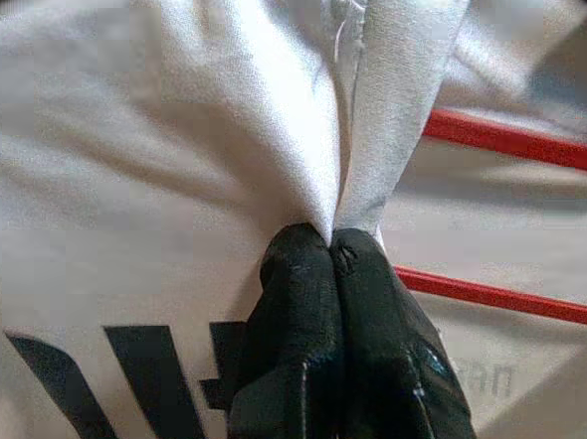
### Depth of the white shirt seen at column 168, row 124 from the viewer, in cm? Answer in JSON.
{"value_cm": 9.0}

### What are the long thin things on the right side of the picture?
They are two red stripes or strips running across the right side.

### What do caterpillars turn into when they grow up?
Caterpillars turn into butterflies or moths.

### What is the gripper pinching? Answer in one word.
fabric

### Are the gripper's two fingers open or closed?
closed together

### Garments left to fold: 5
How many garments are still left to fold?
There are 5 garments left to fold.

